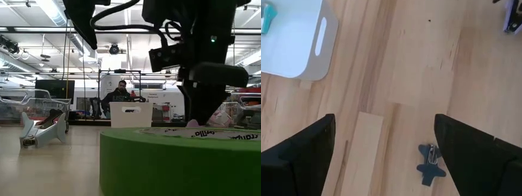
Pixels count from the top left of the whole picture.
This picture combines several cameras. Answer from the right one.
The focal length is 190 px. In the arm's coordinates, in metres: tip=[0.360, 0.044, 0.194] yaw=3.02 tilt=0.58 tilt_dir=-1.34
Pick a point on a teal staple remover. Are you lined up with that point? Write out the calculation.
Teal staple remover: pixel (262, 17)
Where the gripper would land: (405, 126)
Gap right in the image ≈ -0.254 m
Gap up in the image ≈ 0.203 m
Image right, in the arm's axes = (cos(yaw), sin(yaw)) = (cos(3.02), sin(3.02)) = (-0.993, 0.121)
Image up, in the arm's axes = (-sin(yaw), cos(yaw)) = (-0.121, -0.993)
Move = gap right × image right + gap up × image up = -0.254 × (-0.993, 0.121) + 0.203 × (-0.121, -0.993) = (0.228, -0.232) m
Target = tip + move = (0.360, 0.044) + (0.228, -0.232) = (0.588, -0.188) m
Distance to move = √(0.228² + (-0.232)²) = 0.325 m
Lined up (within 0.02 m)? 0.325 ≥ 0.02, so no
